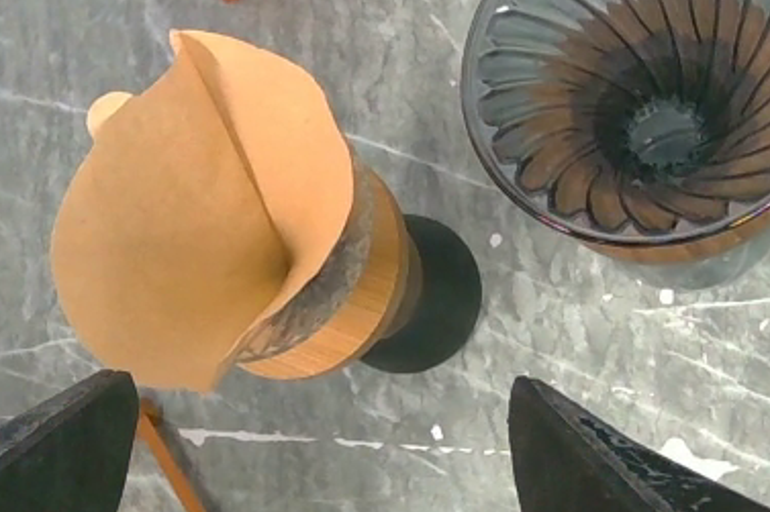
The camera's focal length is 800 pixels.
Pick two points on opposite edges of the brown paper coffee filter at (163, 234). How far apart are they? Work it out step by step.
True size ≈ 10.8 cm
Edge pixels: (76, 329), (309, 77)
Size in pixels = sqrt((309 - 76)^2 + (329 - 77)^2) = 343 px
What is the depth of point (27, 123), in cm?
61.3
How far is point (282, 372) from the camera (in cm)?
32.7
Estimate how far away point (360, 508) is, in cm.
46.3
